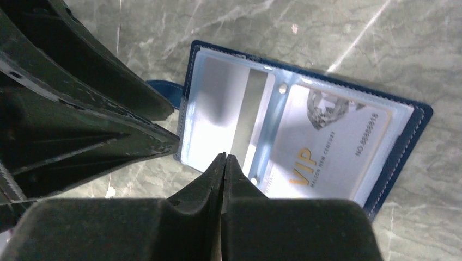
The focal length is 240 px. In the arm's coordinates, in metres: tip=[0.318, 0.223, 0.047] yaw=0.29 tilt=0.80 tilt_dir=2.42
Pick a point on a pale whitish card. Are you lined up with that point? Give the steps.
Pale whitish card: at (321, 157)
Where the gripper would land if lowered vertically: (246, 147)
Gap right in the picture ≈ 0.052 m
Gap up in the picture ≈ 0.001 m
Picture right, in the arm's axes = (cos(yaw), sin(yaw)) = (cos(0.29), sin(0.29)) = (0.958, 0.286)
Picture up, in the arm's axes = (-sin(yaw), cos(yaw)) = (-0.286, 0.958)
Move = gap right · picture right + gap up · picture up = 0.052 · (0.958, 0.286) + 0.001 · (-0.286, 0.958) = (0.050, 0.016) m
Target = tip + move = (0.318, 0.223) + (0.050, 0.016) = (0.368, 0.239) m
Distance to move = √(0.050² + 0.016²) = 0.052 m
Lined up (within 0.02 m)? 0.052 ≥ 0.02, so no
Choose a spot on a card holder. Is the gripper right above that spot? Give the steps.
Card holder: at (320, 134)
Where the gripper would land if lowered vertically: (246, 147)
Gap right in the picture ≈ 0.050 m
Gap up in the picture ≈ 0.015 m
Picture right, in the arm's axes = (cos(yaw), sin(yaw)) = (cos(0.29), sin(0.29)) = (0.958, 0.286)
Picture up, in the arm's axes = (-sin(yaw), cos(yaw)) = (-0.286, 0.958)
Move = gap right · picture right + gap up · picture up = 0.050 · (0.958, 0.286) + 0.015 · (-0.286, 0.958) = (0.044, 0.029) m
Target = tip + move = (0.318, 0.223) + (0.044, 0.029) = (0.362, 0.252) m
Distance to move = √(0.044² + 0.029²) = 0.053 m
Lined up (within 0.02 m)? 0.053 ≥ 0.02, so no
